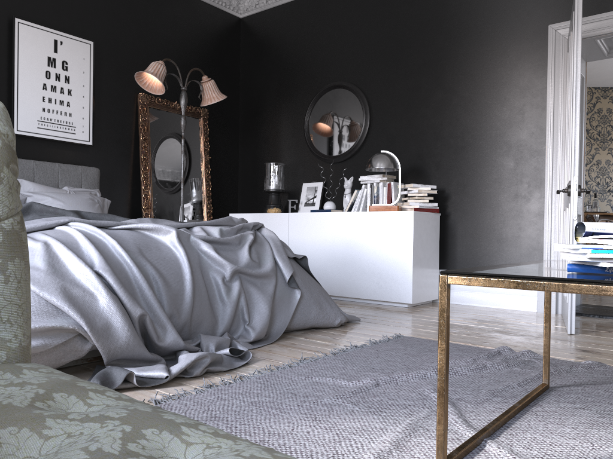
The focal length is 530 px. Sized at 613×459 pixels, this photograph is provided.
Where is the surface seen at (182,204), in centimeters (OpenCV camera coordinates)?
(-129, -38, 555)

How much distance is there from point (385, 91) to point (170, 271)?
3692mm

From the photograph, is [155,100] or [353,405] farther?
[155,100]

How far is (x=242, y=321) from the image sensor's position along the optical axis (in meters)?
3.15

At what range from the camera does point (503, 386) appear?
2.28m

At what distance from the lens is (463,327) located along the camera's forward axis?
3.86 metres

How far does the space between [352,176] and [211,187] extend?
1801mm

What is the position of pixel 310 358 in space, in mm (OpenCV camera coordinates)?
(20, 611, 2738)

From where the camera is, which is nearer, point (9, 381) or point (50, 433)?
point (50, 433)

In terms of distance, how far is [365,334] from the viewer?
352 centimetres

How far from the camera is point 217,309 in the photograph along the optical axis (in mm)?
3060

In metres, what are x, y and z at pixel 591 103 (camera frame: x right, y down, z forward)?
(6.11, -2.93, 11.37)

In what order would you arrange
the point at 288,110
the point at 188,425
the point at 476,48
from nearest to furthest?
the point at 188,425 < the point at 476,48 < the point at 288,110

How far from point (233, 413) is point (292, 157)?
488cm

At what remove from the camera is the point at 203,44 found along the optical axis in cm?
658

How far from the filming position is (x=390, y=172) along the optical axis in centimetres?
566

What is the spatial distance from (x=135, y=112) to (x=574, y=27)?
14.2ft

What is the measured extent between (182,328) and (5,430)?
7.51 ft

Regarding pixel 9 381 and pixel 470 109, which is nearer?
pixel 9 381

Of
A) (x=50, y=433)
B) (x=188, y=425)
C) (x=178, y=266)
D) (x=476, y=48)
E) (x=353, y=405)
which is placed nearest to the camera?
(x=50, y=433)

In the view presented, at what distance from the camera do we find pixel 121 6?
5.69 m

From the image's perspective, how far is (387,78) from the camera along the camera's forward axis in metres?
5.68

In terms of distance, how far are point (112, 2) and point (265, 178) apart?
2487mm
